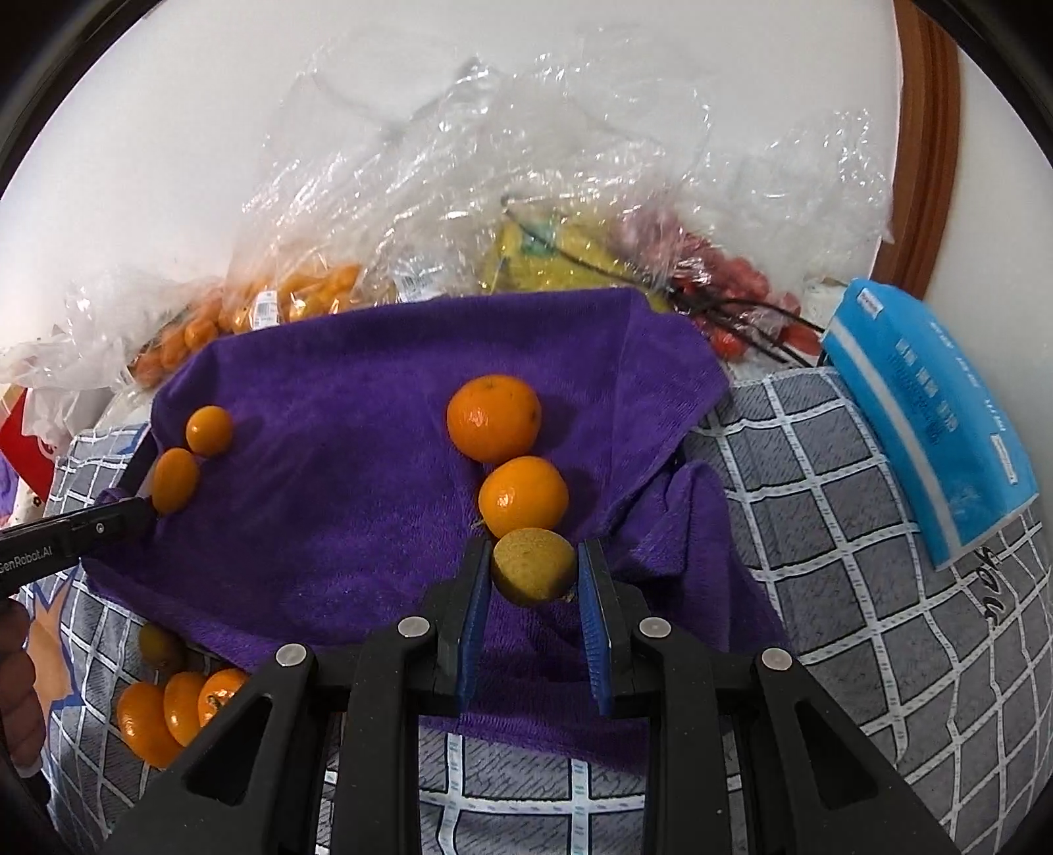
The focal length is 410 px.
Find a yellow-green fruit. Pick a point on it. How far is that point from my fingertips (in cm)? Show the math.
Where the fingertips would meet: at (537, 559), depth ≈ 12.9 cm
Yellow-green fruit: at (535, 565), depth ≈ 10.9 cm
Forward = object depth - fingertip depth = 10.9 - 12.9 = -2.0 cm
Right of the fingertips ≈ -0.1 cm
Down from the fingertips ≈ -0.4 cm
Distance = √(forward² + right² + down²) = √((-2.0)² + (-0.1)² + (-0.4)²) = 2.0 cm
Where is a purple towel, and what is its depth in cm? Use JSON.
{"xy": [316, 535], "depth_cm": 16.4}
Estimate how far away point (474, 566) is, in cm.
10.0
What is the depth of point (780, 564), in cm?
14.1
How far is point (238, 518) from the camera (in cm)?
17.2
